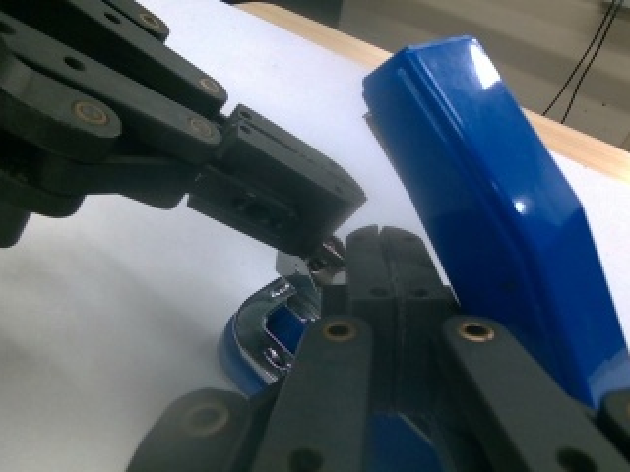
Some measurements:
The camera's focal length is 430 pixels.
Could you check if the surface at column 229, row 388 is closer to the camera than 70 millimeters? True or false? False
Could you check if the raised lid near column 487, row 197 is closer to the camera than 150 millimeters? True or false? True
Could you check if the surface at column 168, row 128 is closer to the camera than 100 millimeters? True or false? True
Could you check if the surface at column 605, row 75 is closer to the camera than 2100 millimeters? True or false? True
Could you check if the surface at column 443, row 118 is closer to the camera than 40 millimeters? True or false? False
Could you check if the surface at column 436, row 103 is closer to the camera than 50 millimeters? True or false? False
